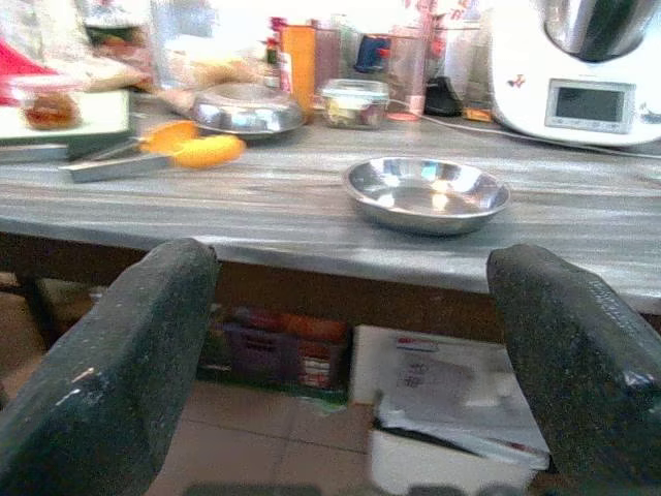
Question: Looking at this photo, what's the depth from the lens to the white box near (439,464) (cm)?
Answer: approx. 78.0 cm

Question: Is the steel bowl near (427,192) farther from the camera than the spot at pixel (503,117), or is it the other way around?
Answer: the spot at pixel (503,117)

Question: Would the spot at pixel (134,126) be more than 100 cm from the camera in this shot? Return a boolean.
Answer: false

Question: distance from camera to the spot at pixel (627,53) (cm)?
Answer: approx. 65.1 cm

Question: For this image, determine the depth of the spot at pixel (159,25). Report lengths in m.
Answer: approx. 0.898 m

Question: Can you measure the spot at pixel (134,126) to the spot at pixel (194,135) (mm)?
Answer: approx. 122 mm

